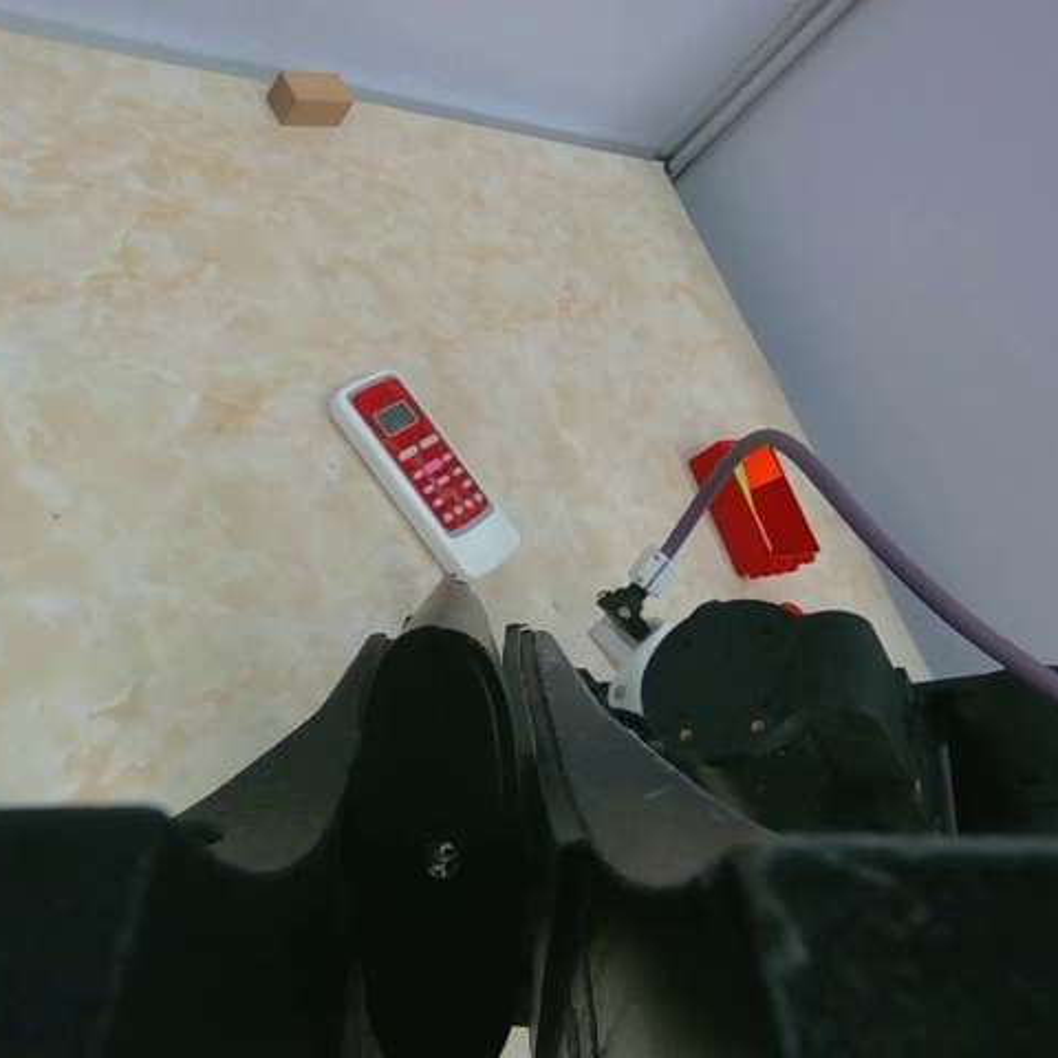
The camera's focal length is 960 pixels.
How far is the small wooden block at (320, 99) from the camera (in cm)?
64.0
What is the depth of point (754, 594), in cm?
69.8
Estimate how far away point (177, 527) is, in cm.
46.0
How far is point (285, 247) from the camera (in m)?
0.586
